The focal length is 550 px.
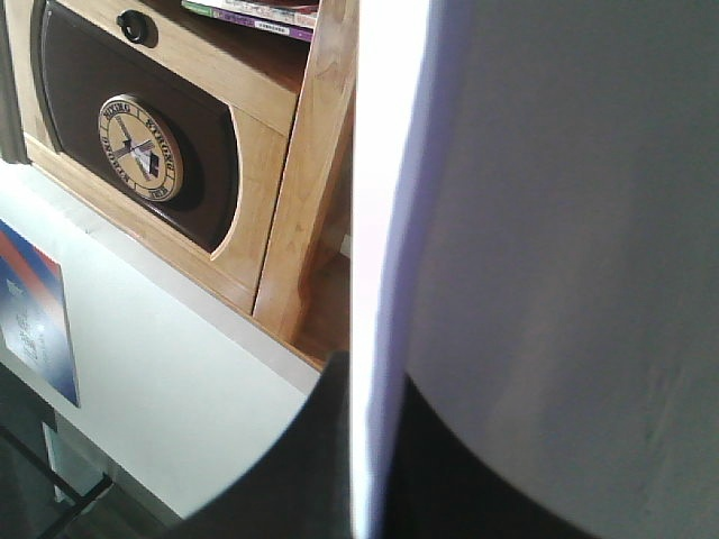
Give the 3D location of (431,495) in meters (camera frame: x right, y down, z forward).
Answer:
(0.009, 0.029, 0.066)

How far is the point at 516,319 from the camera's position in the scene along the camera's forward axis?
325 millimetres

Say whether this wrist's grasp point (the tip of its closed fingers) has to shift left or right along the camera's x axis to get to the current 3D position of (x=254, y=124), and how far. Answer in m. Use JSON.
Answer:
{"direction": "left", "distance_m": 0.118}

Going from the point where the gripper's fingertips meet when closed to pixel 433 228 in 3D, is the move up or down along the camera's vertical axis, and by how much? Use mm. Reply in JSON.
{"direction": "up", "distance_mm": 41}

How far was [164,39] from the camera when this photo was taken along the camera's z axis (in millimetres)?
642

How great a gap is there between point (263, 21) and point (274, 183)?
0.603ft

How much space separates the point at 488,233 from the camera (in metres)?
0.336

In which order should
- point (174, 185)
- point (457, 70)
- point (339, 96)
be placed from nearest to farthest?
point (457, 70)
point (339, 96)
point (174, 185)

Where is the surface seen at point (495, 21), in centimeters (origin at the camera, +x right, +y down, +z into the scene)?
(7.9, -12.9, 31.2)

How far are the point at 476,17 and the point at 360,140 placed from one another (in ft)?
0.767

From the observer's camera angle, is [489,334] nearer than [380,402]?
No

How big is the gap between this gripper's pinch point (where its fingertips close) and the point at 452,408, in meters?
0.246

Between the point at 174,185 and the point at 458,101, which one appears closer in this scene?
the point at 458,101

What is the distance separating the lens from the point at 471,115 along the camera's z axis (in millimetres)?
311

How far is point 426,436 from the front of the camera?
0.082 meters

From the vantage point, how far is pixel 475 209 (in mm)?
349

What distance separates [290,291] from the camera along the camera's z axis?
2.624 ft

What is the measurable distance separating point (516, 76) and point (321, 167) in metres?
0.344

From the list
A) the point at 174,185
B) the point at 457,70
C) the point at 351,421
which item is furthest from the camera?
the point at 174,185

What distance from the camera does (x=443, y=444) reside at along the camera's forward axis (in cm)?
8.1

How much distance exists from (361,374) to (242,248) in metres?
0.707

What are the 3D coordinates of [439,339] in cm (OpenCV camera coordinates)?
(4.9, 5.1, 31.8)

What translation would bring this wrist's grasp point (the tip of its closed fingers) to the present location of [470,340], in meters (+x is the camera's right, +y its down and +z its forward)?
(0.069, 0.024, 0.210)

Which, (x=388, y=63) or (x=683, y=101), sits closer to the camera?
(x=388, y=63)

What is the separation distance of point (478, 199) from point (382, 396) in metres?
0.273

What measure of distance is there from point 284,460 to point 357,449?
0.027 metres

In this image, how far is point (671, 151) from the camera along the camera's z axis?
1.032 ft
